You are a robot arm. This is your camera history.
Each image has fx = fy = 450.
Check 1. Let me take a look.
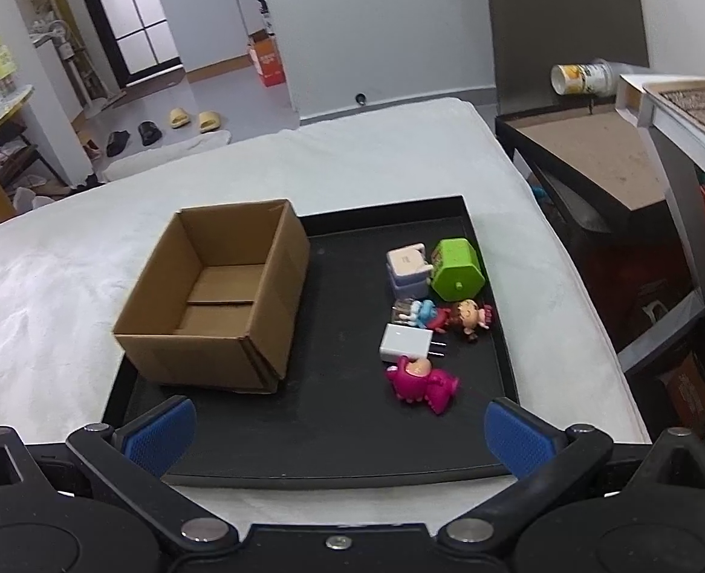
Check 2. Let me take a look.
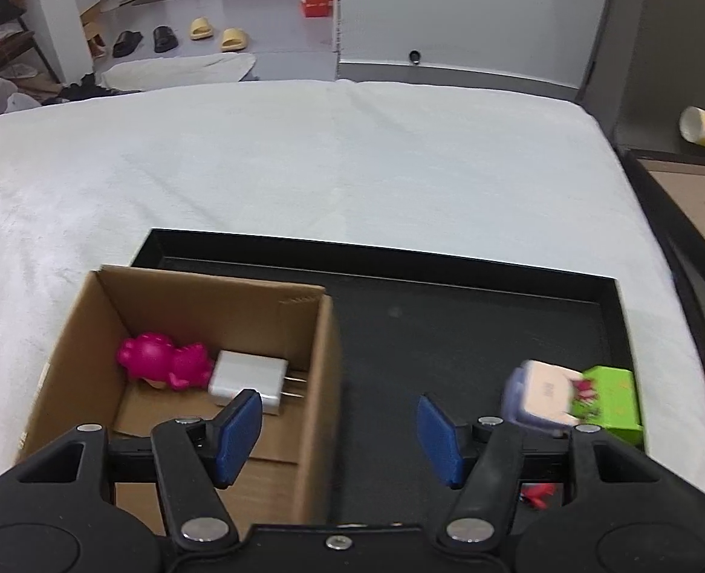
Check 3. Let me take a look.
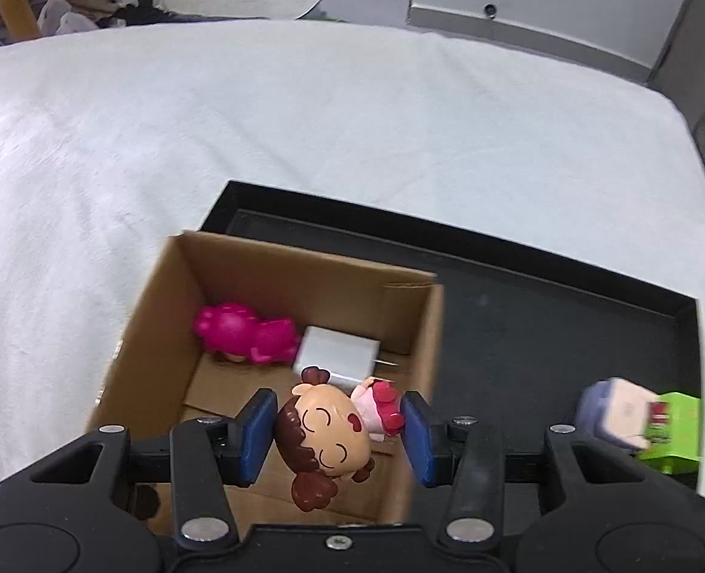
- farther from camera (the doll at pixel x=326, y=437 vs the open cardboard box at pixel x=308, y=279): open cardboard box
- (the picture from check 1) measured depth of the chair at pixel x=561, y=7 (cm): 72
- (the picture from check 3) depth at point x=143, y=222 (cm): 36
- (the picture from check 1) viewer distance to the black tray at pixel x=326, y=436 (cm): 39
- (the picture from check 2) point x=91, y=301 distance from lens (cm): 24
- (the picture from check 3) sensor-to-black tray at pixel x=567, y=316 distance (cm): 32
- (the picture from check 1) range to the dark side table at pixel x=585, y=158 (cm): 65
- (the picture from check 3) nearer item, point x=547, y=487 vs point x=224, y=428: point x=547, y=487
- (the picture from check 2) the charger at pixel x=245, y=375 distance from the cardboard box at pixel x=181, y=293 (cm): 7
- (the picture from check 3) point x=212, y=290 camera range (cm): 27
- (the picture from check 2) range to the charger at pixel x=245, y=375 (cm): 28
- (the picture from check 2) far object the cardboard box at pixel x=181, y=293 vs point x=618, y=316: point x=618, y=316
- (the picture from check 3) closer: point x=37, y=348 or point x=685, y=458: point x=685, y=458
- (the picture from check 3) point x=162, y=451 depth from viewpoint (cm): 8
